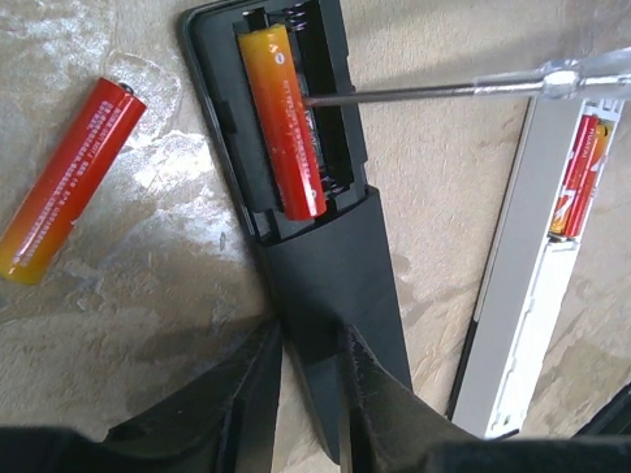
Find out if the point at 527,179 is farther than 11 cm from the camera
Return a boolean. -> True
Can you tell me whether the point at 523,390 or the point at 120,225 is closer to the camera? -> The point at 120,225
So how far is the point at 264,205 from the point at 102,432? -> About 7.2 cm
How far does the point at 102,432 lie from the point of view of this shot? -> About 13.0 cm
Tell me the distance between the camera and the point at 132,320. -> About 12.6 cm
If you measured straight from the point at 120,225 to the point at 523,390 with a ruler, what would you get? -> About 17.6 cm
